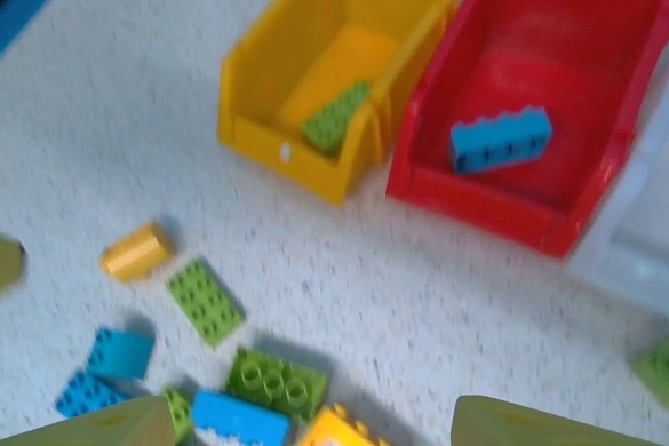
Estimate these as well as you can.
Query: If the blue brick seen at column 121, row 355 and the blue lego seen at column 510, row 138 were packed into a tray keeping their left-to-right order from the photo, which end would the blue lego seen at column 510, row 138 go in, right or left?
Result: right
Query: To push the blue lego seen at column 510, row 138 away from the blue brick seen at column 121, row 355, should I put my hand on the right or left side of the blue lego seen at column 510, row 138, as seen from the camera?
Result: left
